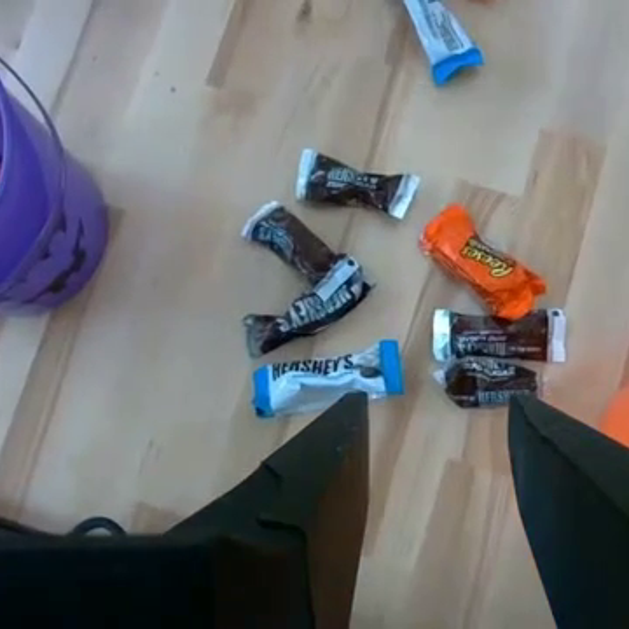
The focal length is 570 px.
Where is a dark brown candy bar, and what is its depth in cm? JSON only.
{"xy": [336, 184], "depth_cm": 34.6}
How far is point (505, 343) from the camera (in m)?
0.337
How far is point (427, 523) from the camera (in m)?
0.336
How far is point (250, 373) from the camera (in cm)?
34.9
